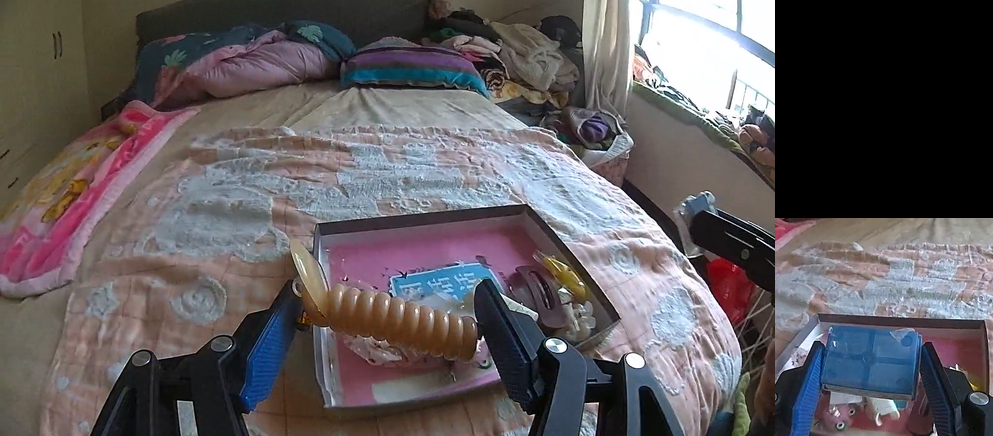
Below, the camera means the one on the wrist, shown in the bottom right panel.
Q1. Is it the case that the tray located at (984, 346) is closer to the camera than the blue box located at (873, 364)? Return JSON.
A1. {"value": false}

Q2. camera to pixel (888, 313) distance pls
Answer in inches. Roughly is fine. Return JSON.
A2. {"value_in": 20}

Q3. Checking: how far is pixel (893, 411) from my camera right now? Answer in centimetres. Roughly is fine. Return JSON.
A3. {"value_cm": 28}

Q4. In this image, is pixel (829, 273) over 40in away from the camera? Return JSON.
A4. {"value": false}

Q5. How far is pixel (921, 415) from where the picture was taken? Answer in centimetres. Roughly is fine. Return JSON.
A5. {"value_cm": 28}

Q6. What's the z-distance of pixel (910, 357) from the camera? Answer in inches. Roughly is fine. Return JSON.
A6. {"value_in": 4}

